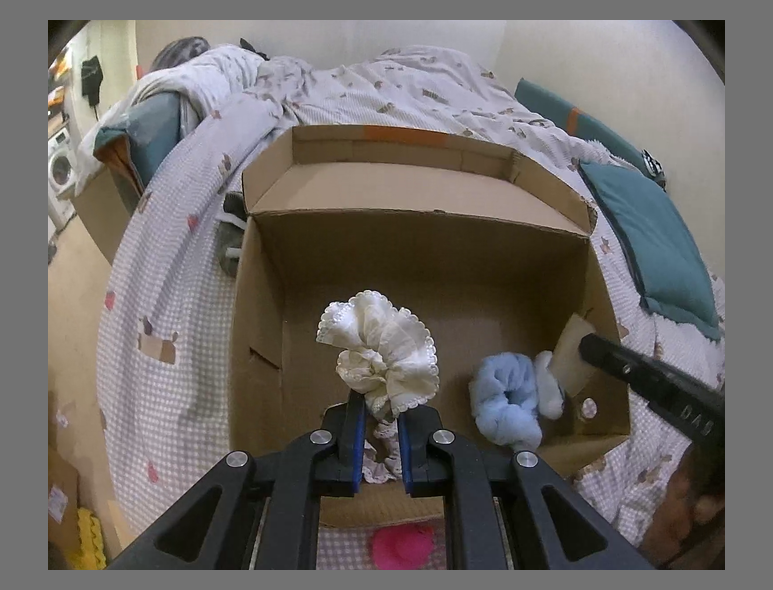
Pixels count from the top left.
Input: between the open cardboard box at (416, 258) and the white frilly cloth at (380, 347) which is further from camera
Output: The open cardboard box.
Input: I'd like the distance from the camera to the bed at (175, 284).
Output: 9.8 in.
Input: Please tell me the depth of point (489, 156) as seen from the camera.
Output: 12.5 in.
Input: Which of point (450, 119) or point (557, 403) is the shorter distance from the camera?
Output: Point (557, 403).
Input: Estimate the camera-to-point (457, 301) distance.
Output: 10.6 in.
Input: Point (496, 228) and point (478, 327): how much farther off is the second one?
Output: 2.7 in.
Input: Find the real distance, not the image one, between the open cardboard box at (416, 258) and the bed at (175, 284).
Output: 10.6 in.
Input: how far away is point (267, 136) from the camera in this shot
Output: 19.5 in.
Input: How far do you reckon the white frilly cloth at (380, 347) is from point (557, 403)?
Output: 8.1 in.
